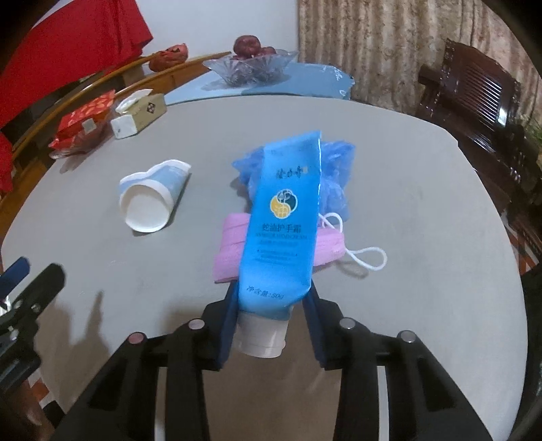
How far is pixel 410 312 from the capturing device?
0.375ft

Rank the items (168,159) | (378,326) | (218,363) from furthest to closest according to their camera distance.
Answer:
(168,159)
(378,326)
(218,363)

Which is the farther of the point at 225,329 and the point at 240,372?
the point at 240,372

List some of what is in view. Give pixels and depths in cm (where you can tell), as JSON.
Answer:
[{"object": "blue hand-cream tube", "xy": [285, 217], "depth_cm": 11.6}, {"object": "crumpled blue plastic bag", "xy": [335, 170], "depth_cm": 14.8}, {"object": "pink face mask", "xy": [230, 251]}, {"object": "black bin", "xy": [534, 322]}]

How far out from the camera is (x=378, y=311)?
0.119 meters

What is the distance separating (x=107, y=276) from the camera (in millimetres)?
149

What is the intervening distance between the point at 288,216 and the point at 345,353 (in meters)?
0.076

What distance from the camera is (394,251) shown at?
0.145m

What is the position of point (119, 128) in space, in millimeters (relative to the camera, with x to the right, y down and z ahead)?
(-340, -229, 331)

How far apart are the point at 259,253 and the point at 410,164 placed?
230 millimetres

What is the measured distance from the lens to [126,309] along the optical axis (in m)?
0.130

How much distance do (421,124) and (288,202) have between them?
1.287 feet

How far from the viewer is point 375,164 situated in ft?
0.699

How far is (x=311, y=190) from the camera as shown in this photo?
112 mm

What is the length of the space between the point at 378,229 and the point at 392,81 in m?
2.080

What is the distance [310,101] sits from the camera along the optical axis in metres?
0.341

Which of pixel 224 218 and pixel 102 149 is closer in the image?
pixel 224 218

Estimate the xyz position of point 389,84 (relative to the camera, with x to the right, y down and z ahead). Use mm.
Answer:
(1110, -1373, 1359)
